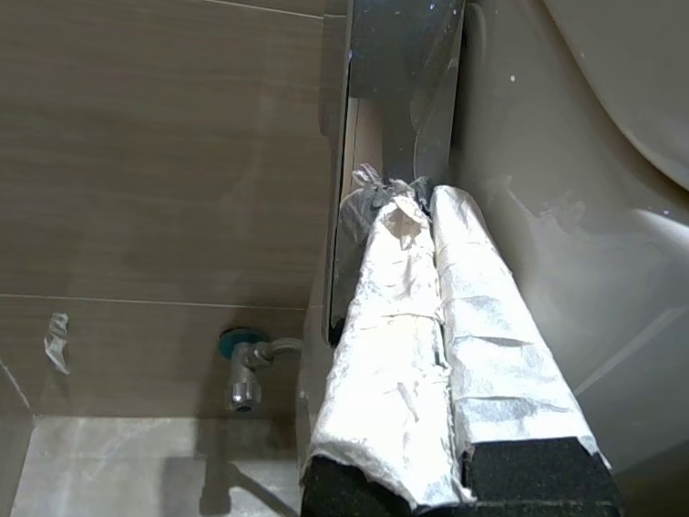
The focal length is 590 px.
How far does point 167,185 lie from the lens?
1.399ft

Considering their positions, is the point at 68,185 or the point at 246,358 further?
the point at 246,358

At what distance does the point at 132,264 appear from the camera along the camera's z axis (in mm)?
503

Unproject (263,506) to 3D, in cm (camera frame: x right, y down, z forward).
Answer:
(-9.8, 30.5, 73.8)

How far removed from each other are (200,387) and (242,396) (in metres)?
0.16

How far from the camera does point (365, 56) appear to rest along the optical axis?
126 millimetres

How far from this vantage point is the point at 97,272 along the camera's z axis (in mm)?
508

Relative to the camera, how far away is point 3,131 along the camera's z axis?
0.38 m

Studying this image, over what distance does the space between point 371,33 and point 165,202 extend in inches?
13.61

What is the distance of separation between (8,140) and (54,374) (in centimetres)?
35.4

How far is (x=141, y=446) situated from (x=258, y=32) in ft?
1.92

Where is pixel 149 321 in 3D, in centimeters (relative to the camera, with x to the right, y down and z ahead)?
(-18.6, 6.0, 57.6)

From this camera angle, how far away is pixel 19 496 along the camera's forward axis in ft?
2.30

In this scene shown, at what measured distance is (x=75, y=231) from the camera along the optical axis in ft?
1.52

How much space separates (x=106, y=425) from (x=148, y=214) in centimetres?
41.7

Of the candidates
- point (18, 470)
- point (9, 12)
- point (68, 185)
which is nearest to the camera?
point (9, 12)

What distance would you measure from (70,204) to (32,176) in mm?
34

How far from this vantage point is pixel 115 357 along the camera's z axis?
0.64 meters

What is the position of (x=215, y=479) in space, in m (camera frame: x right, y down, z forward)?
(-0.158, 0.272, 0.744)

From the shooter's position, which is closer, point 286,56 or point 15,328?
point 286,56

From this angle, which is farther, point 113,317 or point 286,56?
point 113,317

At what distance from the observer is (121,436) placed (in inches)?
29.57

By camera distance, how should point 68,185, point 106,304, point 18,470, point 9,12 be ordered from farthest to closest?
1. point 18,470
2. point 106,304
3. point 68,185
4. point 9,12
